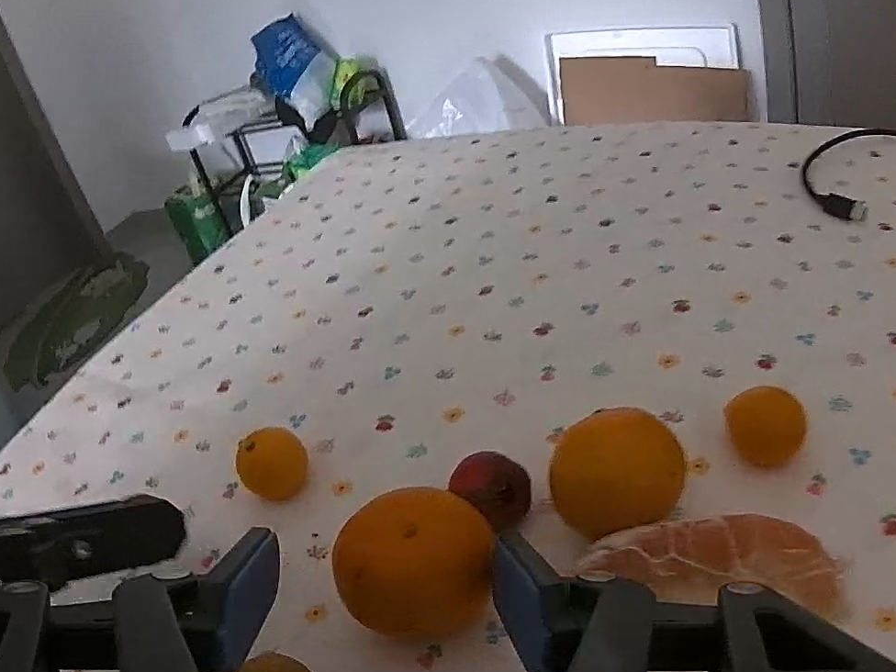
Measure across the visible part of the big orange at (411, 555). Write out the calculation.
True span ~ 4.1 cm
Endpoints: (403, 641), (419, 487)
Span in pixels = sqrt((419 - 403)**2 + (641 - 487)**2) = 155 px
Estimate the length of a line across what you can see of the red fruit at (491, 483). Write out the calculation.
True span ~ 2.5 cm
Endpoints: (463, 459), (526, 515)
Span in pixels = sqrt((526 - 463)**2 + (515 - 459)**2) = 84 px
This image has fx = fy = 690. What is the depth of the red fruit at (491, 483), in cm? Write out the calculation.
Depth = focal length * true span / span in pixels = 690 * 2.5 / 84 = 20.5 cm
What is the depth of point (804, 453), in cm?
18.5
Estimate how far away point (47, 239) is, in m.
2.456
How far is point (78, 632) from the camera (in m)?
0.083
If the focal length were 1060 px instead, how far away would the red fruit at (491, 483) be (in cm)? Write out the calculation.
Depth = focal length * true span / span in pixels = 1060 * 2.5 / 84 = 31.5 cm
